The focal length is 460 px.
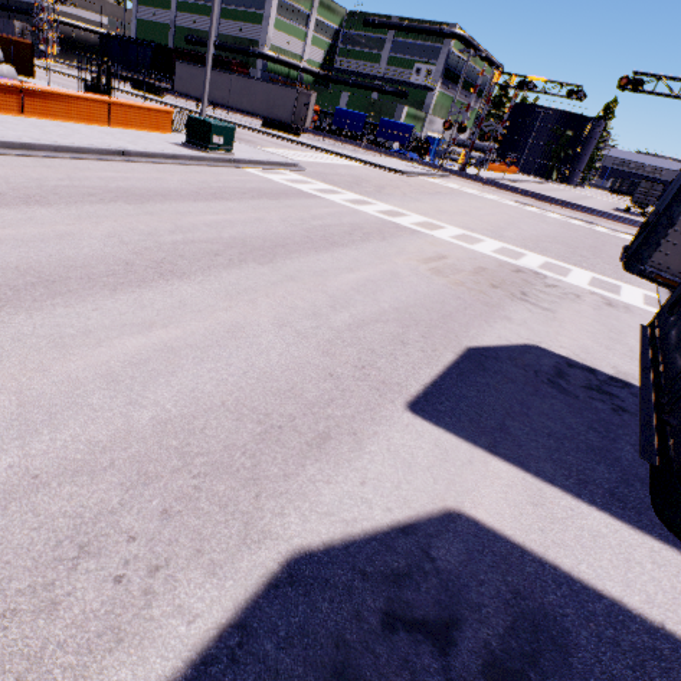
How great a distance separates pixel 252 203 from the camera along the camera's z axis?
1273cm

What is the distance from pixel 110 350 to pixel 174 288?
1.99 meters

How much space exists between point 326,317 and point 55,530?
474 cm

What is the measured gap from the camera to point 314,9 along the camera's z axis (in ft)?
198

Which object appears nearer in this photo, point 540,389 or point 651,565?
point 651,565

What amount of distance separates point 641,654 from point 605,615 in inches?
10.6

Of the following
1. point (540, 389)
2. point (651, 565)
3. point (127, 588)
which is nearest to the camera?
point (127, 588)

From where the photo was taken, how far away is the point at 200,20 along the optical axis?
195 feet

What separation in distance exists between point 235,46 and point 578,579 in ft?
217

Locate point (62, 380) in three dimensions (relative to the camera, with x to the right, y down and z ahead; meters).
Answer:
(-2.55, 0.37, 3.96)

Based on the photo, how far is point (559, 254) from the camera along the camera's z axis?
17729 millimetres

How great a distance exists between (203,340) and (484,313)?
5.73m

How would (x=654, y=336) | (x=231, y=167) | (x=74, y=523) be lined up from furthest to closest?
1. (x=231, y=167)
2. (x=654, y=336)
3. (x=74, y=523)

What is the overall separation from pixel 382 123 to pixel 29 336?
52667 mm

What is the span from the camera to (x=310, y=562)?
10.00 feet

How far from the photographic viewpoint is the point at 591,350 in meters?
8.67

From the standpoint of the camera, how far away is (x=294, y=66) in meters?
59.8

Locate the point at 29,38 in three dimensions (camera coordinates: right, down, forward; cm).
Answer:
(-5181, -5020, 7335)

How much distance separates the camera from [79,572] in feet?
8.22

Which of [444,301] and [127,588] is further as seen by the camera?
[444,301]

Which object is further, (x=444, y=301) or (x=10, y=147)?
(x=10, y=147)

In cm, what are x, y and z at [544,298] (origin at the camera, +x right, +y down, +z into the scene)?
(463, -94, 1123)

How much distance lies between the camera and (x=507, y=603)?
323 cm
